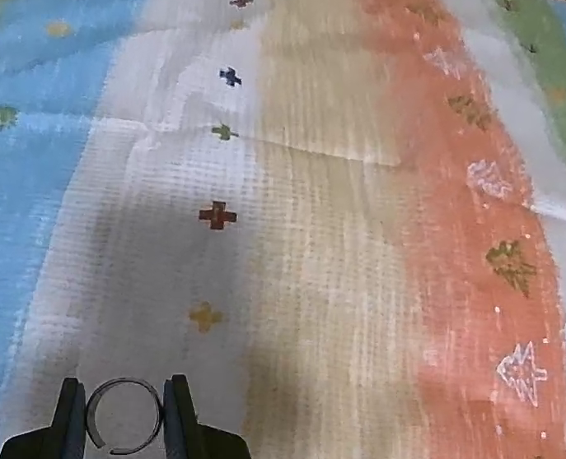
**how far between the surface at (x=91, y=129) and the surface at (x=519, y=127)
(Unit: centimetres) Just the number.**
34.1

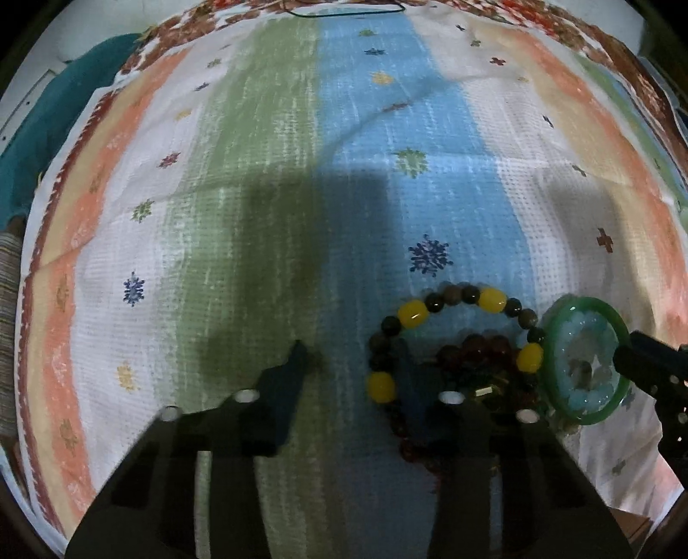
**how far between the surface at (x=403, y=222) and the surface at (x=337, y=174)
(Unit: centimetres) Just the number.**
4.9

